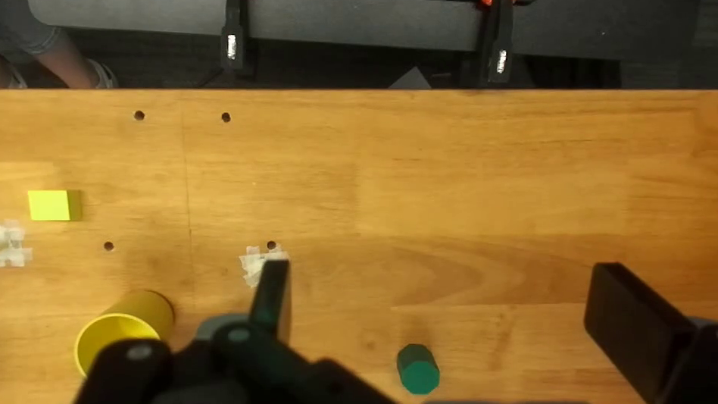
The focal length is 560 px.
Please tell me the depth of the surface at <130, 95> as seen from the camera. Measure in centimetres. roughly 50.7 centimetres
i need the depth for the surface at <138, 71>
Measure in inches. roughly 46.6 inches
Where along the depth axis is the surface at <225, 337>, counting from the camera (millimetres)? roughly 111 millimetres
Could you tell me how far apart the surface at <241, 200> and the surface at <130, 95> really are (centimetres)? roughly 14.0 centimetres
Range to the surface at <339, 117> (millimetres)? roughly 528 millimetres
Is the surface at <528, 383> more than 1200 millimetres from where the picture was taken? no
